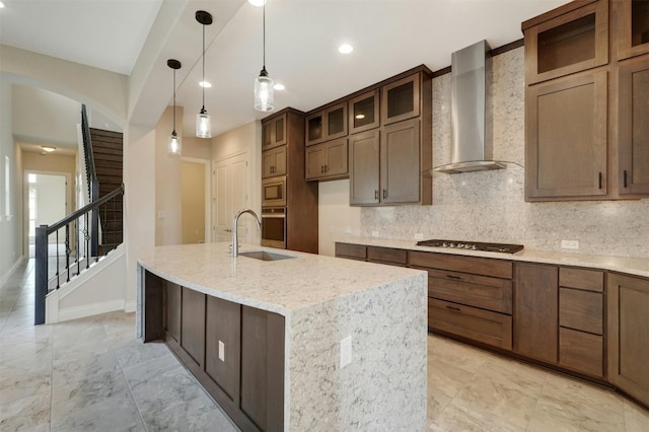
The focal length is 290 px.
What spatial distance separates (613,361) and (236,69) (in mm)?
4184

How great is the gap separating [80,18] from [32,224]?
11.4 m

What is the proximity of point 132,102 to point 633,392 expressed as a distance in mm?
5118

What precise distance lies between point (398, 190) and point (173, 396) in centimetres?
287

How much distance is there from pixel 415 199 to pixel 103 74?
3966mm

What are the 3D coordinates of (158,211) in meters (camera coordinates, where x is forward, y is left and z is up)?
(4.32, 2.44, 0.07)

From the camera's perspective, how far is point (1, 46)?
2953mm

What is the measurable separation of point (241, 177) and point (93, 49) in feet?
9.00

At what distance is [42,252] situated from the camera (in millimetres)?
3191

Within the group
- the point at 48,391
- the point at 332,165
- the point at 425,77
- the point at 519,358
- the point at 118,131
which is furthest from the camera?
the point at 118,131

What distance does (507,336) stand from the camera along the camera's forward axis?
2.47 m

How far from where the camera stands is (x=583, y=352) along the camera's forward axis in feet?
6.95

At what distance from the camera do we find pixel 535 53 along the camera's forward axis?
2.51m

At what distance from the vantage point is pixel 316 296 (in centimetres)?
117

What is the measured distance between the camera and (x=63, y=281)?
3824mm

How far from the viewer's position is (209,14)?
1900mm

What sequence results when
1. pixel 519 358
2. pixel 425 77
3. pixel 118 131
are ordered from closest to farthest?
1. pixel 519 358
2. pixel 425 77
3. pixel 118 131

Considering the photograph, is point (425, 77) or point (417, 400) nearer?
point (417, 400)

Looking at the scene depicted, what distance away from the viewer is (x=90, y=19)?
8.52 feet

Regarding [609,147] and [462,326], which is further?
[462,326]

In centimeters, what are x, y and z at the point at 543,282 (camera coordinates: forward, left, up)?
(229, -170, -52)

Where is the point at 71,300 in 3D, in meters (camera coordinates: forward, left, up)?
(3.45, 2.97, -0.99)

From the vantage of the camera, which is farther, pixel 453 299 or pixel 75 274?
pixel 75 274
